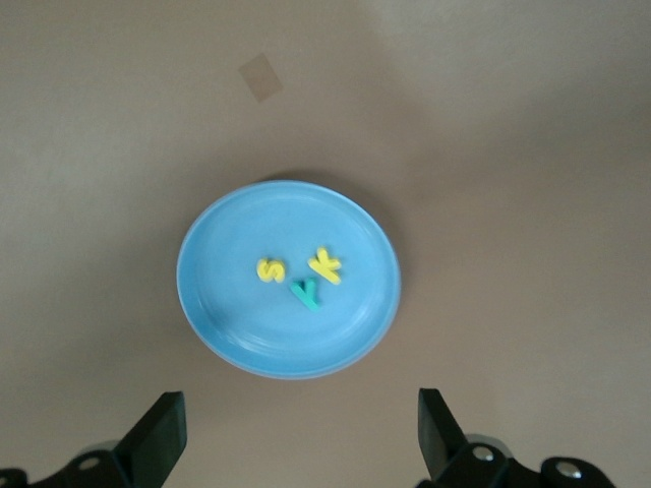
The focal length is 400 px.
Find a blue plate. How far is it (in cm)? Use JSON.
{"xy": [249, 319], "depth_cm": 38.3}
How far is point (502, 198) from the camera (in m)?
0.350
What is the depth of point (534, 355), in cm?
41.8
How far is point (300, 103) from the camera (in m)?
0.315
